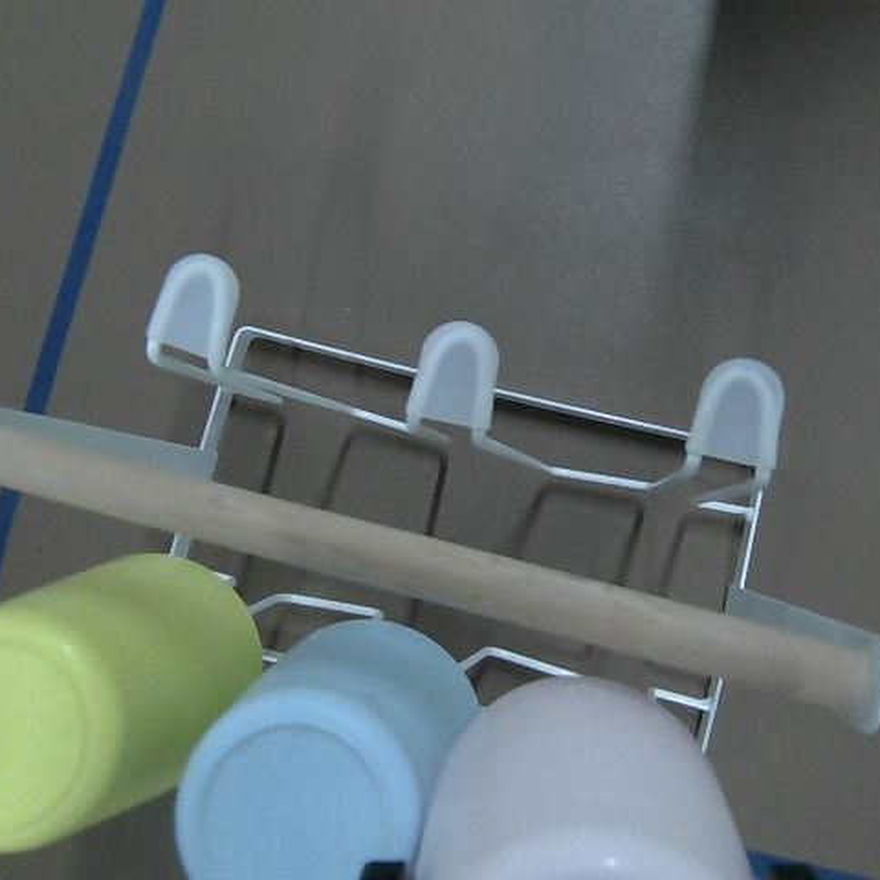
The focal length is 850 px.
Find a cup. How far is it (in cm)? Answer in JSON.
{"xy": [74, 695], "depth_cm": 19.8}
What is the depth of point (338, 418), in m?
0.36
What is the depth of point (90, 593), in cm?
22.6
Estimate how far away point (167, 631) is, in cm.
22.7
